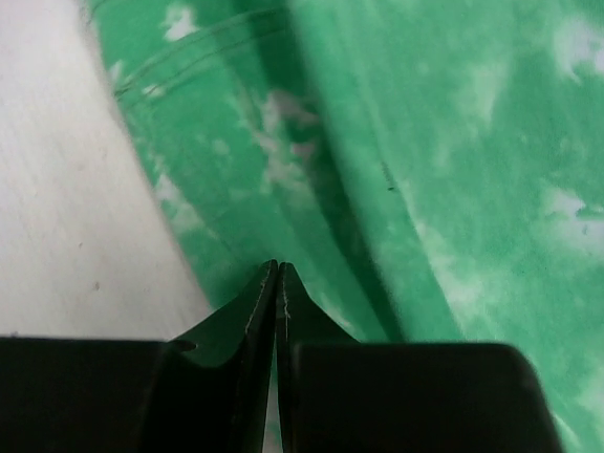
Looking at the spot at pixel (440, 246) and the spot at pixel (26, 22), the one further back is the spot at pixel (26, 22).
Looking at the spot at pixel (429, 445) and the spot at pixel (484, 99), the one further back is the spot at pixel (484, 99).
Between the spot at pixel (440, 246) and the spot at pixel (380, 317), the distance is 3.3 centimetres.
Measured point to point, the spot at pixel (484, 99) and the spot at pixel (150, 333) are 14.5 centimetres apart.
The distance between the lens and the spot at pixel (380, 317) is 14.5 centimetres.
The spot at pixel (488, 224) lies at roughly 13.8 centimetres from the camera.
